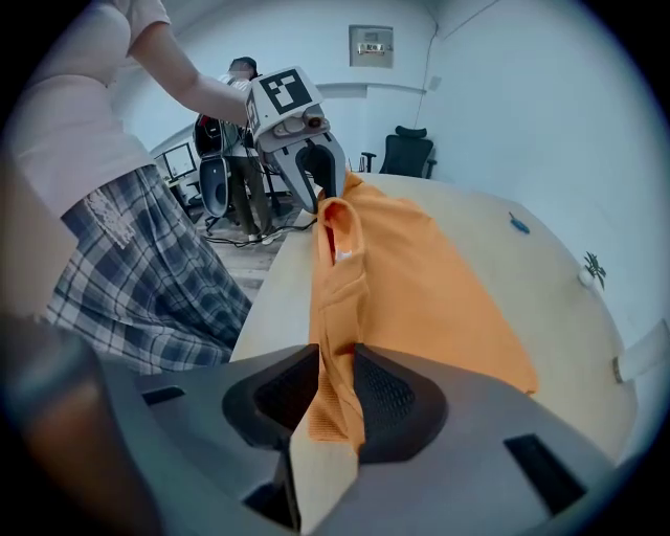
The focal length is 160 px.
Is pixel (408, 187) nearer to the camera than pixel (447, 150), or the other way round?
It's pixel (408, 187).
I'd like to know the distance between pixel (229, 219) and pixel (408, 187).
The distance is about 214.5cm.
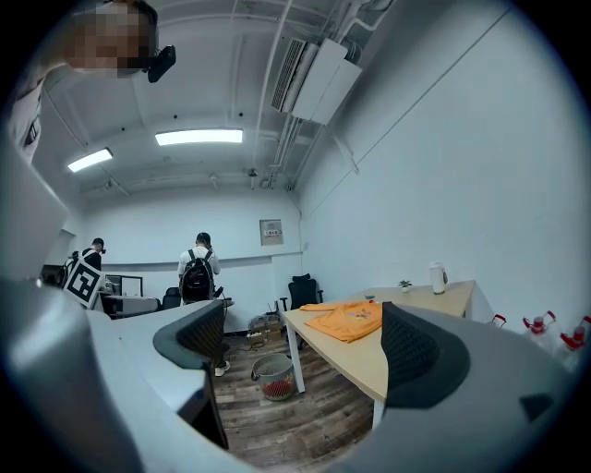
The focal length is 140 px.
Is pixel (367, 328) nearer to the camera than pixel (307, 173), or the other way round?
It's pixel (367, 328).
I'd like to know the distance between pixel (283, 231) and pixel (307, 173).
The distance is about 126.8cm.
